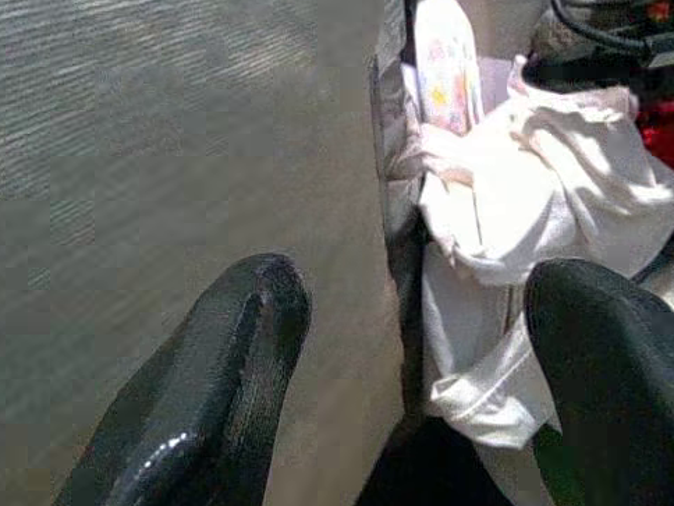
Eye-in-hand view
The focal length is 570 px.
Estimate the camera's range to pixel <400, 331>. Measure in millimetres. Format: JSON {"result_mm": 422}
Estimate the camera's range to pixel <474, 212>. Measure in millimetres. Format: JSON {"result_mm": 399}
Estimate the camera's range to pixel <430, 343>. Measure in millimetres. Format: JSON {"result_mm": 455}
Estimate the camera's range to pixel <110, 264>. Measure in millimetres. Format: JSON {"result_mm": 169}
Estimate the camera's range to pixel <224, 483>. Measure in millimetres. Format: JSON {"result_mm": 66}
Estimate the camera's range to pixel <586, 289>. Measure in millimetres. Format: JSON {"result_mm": 82}
